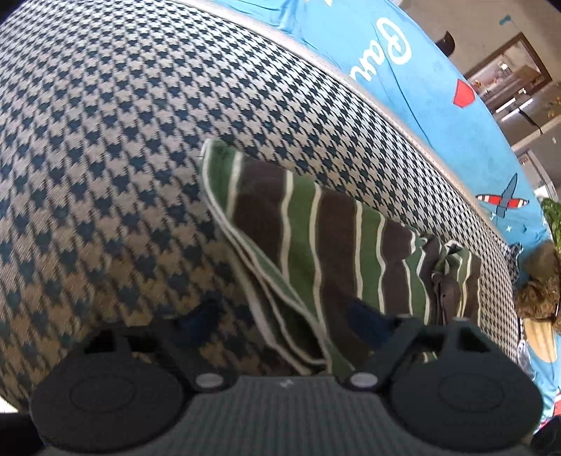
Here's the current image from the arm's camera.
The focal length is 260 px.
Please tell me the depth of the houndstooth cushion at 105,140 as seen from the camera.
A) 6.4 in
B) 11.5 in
A

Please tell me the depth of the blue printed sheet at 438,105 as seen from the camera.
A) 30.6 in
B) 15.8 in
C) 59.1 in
B

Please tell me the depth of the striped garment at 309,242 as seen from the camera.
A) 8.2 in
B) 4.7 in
A

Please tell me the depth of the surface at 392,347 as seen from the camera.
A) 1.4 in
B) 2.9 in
B

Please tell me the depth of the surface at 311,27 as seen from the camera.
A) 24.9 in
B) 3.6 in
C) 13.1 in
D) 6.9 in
C

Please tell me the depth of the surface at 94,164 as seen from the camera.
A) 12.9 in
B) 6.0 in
B

